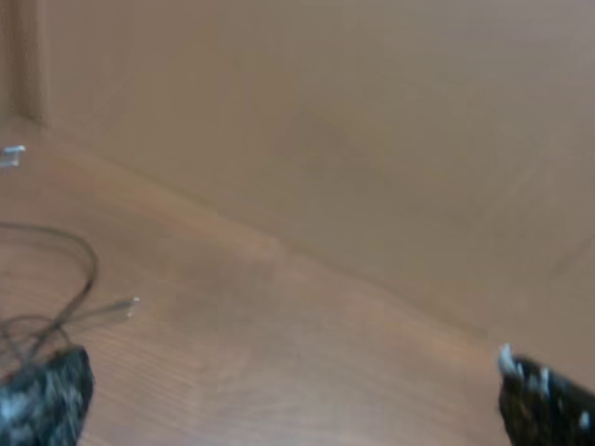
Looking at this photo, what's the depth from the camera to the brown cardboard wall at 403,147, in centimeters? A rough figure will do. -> 55 cm
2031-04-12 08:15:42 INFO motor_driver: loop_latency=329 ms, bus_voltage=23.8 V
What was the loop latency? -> 329 ms
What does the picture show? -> A blurry view of a plain brown surface meeting a tan wall, with thin dark cords on the left and dark, shiny gripper tips at the bottom corners.
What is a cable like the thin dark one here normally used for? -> Carrying power or data
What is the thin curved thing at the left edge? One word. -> Cord
